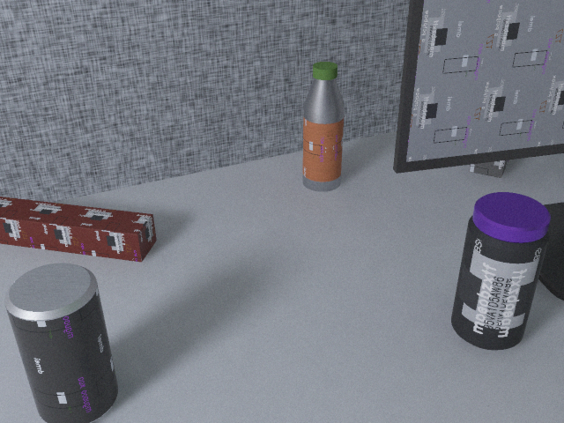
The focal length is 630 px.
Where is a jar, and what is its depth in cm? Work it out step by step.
Location: (500, 270)
Edge pixels: (479, 347), (517, 194)
Apparent span = sqrt((517 - 479)^2 + (347 - 194)^2) = 158 px
True span: about 14.3 cm
Distance from the camera = focal length * true span / apparent span = 630 * 14.3 / 158 = 57.0 cm
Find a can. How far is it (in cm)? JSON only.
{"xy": [63, 342], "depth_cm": 46.1}
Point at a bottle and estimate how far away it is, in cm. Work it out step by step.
Location: (322, 130)
Edge pixels: (320, 191), (326, 62)
Apparent span = sqrt((326 - 320)^2 + (191 - 62)^2) = 129 px
True span: about 16.6 cm
Distance from the camera = focal length * true span / apparent span = 630 * 16.6 / 129 = 81.1 cm
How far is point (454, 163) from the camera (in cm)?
60.7
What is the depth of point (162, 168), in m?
1.139
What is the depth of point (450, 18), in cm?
52.8
